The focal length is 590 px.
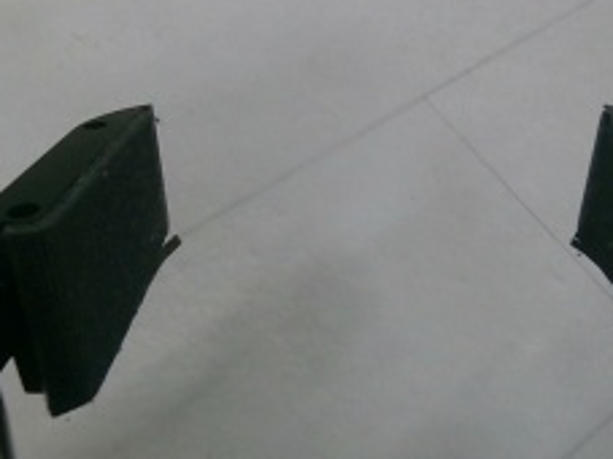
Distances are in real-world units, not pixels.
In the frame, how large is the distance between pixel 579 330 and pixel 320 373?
0.063 m

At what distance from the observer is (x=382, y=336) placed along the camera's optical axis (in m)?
0.139

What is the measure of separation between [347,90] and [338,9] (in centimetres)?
3.2

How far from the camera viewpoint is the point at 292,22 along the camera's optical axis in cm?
18.0

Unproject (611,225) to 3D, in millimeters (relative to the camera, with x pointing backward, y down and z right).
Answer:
(-95, -1, 51)

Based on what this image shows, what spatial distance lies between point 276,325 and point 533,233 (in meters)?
0.070

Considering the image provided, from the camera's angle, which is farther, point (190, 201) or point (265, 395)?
point (190, 201)

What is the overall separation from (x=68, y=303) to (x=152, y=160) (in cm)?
3.3

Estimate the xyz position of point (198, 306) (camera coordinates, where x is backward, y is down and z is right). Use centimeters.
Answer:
(-14.2, 1.8, -2.6)

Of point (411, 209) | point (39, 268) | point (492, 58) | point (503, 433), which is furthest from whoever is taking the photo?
point (492, 58)

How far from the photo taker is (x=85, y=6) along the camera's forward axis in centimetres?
18.3

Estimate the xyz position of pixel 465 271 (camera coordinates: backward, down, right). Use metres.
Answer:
(-0.145, 0.010, 0.040)

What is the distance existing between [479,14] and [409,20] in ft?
0.075

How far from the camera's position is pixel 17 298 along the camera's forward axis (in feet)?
0.250

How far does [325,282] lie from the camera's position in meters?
0.145

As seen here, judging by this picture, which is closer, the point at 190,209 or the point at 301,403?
the point at 301,403

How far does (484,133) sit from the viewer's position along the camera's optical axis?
0.532 ft

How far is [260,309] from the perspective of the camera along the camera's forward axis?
142 mm

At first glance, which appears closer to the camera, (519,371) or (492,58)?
(519,371)

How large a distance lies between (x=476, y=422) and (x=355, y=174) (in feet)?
0.224

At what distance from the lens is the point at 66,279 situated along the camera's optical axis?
76mm

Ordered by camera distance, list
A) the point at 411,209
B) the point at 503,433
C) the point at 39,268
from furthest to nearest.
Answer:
the point at 411,209, the point at 503,433, the point at 39,268

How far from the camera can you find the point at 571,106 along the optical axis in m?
0.166
